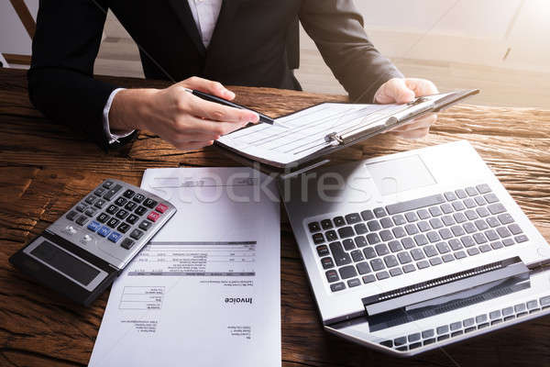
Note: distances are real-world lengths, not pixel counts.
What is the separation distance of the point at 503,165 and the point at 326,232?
37 centimetres

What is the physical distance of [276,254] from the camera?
521 mm

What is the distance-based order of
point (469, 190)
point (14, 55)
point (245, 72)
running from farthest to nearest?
point (14, 55) → point (245, 72) → point (469, 190)

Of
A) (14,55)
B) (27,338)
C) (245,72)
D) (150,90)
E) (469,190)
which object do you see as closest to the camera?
(27,338)

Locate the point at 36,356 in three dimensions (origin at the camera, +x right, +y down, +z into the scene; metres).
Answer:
(-0.30, 0.22, 0.44)

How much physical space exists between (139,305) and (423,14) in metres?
2.10

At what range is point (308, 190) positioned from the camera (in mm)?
566

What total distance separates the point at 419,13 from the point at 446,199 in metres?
1.79

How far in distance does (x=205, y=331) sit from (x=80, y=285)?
0.62ft

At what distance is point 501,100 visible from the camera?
1.84m

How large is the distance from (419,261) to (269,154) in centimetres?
25

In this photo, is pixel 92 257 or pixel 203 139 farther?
pixel 203 139

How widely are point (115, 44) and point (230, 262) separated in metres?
2.19

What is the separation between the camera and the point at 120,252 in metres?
0.51

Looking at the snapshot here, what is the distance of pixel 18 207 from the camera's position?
0.58 meters

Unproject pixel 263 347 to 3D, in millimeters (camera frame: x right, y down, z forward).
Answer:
(-15, 210, 438)

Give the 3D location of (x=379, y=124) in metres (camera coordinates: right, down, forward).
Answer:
(0.14, -0.08, 0.47)

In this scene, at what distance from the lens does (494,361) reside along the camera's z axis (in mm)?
425

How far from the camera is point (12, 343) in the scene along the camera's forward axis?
17.5 inches

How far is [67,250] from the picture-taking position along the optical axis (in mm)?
508

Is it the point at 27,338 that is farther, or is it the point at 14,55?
the point at 14,55

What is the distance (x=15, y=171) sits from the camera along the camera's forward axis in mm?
636

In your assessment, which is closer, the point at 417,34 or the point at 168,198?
the point at 168,198
